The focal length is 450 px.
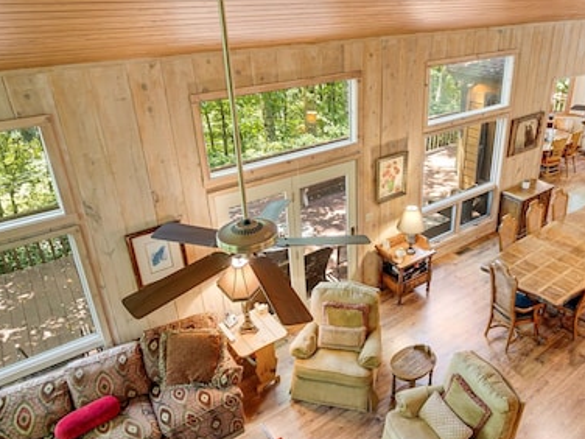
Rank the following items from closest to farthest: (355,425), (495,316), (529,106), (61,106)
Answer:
(61,106) < (355,425) < (495,316) < (529,106)

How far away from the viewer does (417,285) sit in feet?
19.6

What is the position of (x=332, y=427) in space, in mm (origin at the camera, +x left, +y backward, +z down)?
(-405, -4374, 1952)

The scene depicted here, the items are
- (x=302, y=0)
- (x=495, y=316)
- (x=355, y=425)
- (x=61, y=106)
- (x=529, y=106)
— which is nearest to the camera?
(x=302, y=0)

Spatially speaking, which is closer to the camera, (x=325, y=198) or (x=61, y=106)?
(x=61, y=106)

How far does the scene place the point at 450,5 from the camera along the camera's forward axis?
376 cm

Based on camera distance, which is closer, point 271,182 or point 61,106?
point 61,106

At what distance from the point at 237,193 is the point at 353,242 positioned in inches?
88.3

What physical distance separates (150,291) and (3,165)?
247cm

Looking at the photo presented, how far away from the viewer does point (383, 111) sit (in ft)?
17.0

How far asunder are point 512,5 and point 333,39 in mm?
1878

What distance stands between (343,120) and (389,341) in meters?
2.62

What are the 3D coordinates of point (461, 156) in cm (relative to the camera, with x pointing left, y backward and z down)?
(-273, -691, -101)

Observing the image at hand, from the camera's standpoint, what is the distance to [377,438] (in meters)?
4.19

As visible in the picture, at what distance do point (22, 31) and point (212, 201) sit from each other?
2.19 metres

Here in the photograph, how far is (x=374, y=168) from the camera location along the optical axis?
5402 millimetres

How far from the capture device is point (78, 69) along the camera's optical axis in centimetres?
364

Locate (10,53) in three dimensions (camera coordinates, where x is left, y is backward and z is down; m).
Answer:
(1.69, -3.05, -1.02)

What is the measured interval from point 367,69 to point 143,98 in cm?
232

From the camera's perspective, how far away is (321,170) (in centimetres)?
501

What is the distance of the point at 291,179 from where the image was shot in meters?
4.86

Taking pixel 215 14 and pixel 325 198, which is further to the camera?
pixel 325 198

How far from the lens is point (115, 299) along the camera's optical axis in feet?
14.4
